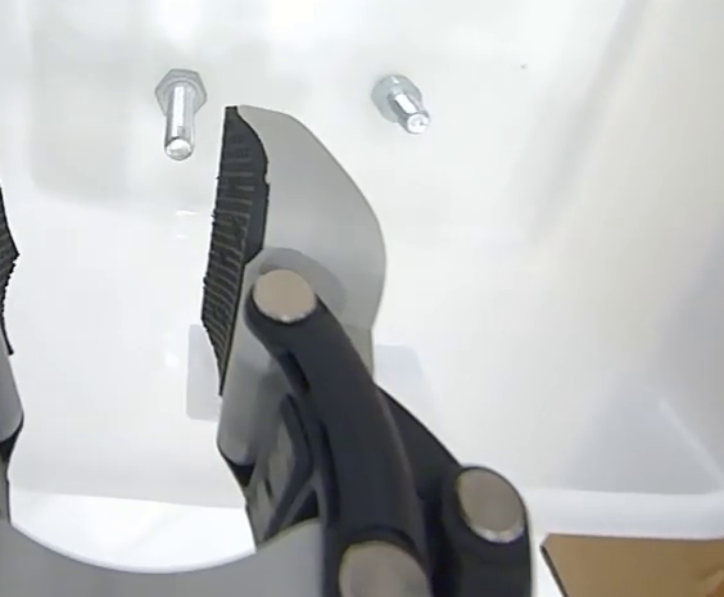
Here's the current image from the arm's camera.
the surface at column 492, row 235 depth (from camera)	22.9 cm
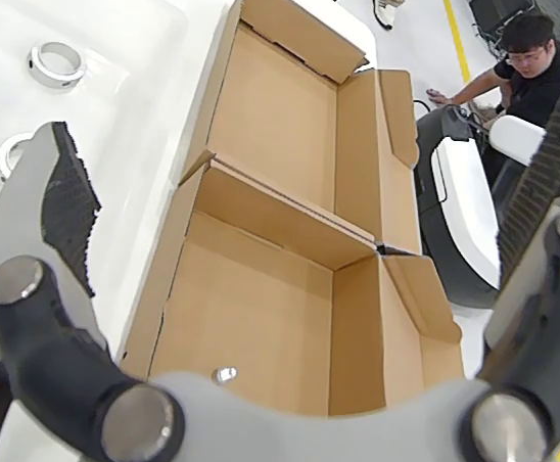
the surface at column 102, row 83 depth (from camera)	49.2 cm
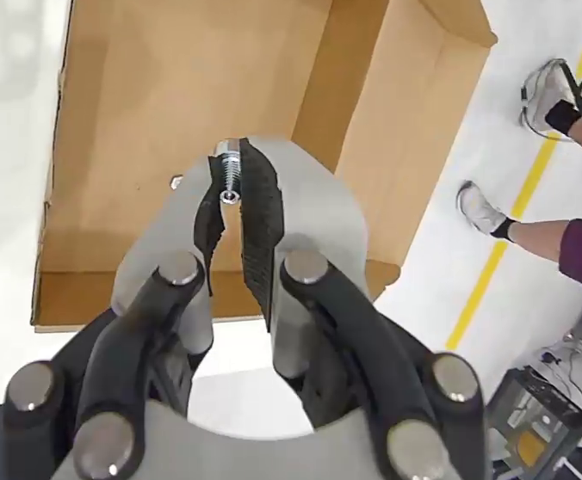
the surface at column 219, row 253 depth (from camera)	41.9 cm
